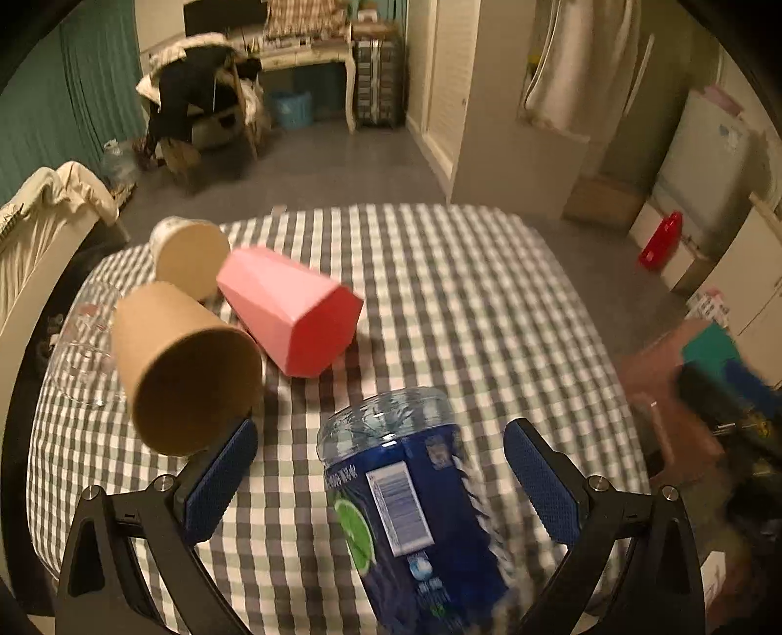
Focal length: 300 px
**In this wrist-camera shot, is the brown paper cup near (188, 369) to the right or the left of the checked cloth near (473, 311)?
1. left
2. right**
1

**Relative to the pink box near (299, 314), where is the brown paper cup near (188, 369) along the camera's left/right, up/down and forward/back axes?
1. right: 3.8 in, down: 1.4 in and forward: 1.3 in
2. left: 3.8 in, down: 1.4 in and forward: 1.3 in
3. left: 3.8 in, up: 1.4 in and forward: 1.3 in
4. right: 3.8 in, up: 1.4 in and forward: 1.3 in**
2

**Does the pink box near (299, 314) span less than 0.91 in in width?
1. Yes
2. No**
2

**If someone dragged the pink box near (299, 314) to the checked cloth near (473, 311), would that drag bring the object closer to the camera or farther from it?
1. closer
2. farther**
2

